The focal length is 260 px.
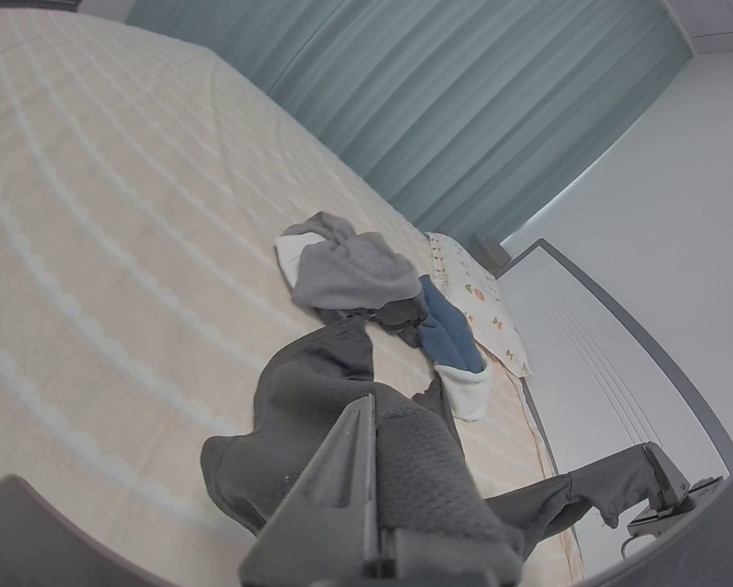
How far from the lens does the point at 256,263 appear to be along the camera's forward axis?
13.94 inches

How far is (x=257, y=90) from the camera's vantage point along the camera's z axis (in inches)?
37.59

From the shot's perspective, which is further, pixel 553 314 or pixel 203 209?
pixel 553 314

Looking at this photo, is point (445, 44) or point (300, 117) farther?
point (300, 117)

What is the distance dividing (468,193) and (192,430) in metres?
1.624

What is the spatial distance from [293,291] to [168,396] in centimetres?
20.1

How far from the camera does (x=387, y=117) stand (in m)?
1.260

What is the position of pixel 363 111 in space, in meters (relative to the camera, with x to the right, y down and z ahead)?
(-0.021, -1.007, 1.257)

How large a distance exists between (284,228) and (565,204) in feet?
5.102

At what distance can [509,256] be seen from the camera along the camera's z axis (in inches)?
54.28

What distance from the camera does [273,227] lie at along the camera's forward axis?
0.431 metres

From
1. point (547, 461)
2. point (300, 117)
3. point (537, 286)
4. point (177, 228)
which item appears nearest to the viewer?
point (177, 228)

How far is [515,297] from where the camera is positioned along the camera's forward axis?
3.673 feet

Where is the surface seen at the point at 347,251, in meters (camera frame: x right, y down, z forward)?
(-0.028, -0.063, 0.386)

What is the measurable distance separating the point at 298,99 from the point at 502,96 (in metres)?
1.163

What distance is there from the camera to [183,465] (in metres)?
0.160

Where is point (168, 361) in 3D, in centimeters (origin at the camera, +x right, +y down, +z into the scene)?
(-17.6, 6.4, 20.0)

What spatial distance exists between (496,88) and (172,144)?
5.057 feet

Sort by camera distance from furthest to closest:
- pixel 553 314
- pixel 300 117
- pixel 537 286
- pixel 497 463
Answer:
pixel 300 117, pixel 537 286, pixel 553 314, pixel 497 463

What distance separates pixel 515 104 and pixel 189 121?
155.1 cm

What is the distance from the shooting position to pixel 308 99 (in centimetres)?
125.0

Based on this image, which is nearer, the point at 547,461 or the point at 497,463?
the point at 497,463

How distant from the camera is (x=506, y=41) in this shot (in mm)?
920
